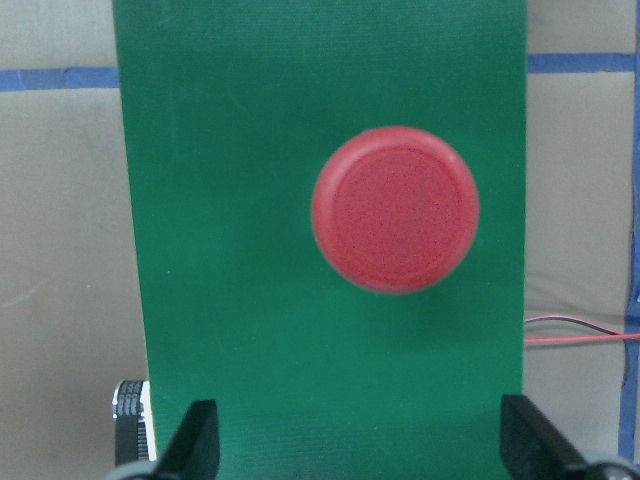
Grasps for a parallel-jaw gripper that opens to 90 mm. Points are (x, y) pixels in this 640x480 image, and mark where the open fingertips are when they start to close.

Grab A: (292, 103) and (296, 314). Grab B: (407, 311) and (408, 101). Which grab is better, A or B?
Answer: B

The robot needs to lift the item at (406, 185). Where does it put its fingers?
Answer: [[355, 310], [429, 103]]

